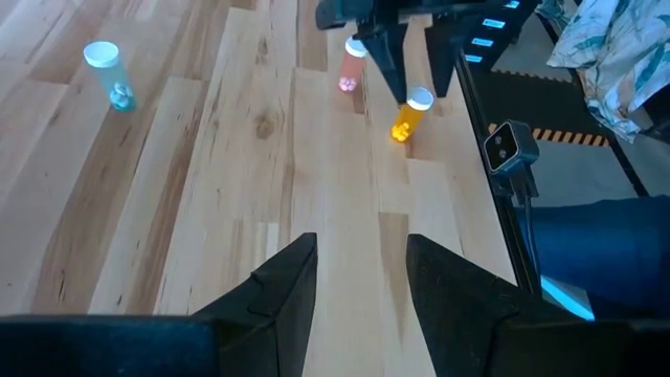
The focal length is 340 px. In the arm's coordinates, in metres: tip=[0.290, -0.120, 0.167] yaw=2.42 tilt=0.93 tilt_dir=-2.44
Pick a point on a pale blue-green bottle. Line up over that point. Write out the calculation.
Pale blue-green bottle: pixel (101, 51)
Spot straight below the gripper: (305, 342)
Offset right in the picture ≈ -0.196 m
Offset up in the picture ≈ 0.215 m
Picture right, in the arm's axes = (cos(yaw), sin(yaw)) = (cos(2.42), sin(2.42)) = (-0.751, 0.661)
Picture up, in the arm's axes = (-sin(yaw), cos(yaw)) = (-0.661, -0.751)
Move = offset right × picture right + offset up × picture up = -0.196 × (-0.751, 0.661) + 0.215 × (-0.661, -0.751) = (0.005, -0.291) m
New position = tip + move = (0.290, -0.120) + (0.005, -0.291) = (0.295, -0.411) m
Length of the move = √(0.005² + (-0.291)²) = 0.291 m
Lined up before moving (within 0.02 m)? 0.291 ≥ 0.02, so no
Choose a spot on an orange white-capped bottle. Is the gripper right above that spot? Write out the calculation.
Orange white-capped bottle: pixel (417, 105)
Spot straight below the gripper: (305, 342)
Offset right in the picture ≈ 0.094 m
Offset up in the picture ≈ 0.212 m
Picture right, in the arm's axes = (cos(yaw), sin(yaw)) = (cos(2.42), sin(2.42)) = (-0.751, 0.661)
Picture up, in the arm's axes = (-sin(yaw), cos(yaw)) = (-0.661, -0.751)
Move = offset right × picture right + offset up × picture up = 0.094 × (-0.751, 0.661) + 0.212 × (-0.661, -0.751) = (-0.211, -0.097) m
New position = tip + move = (0.290, -0.120) + (-0.211, -0.097) = (0.079, -0.217) m
Length of the move = √((-0.211)² + (-0.097)²) = 0.232 m
Lined up (within 0.02 m)? 0.232 ≥ 0.02, so no
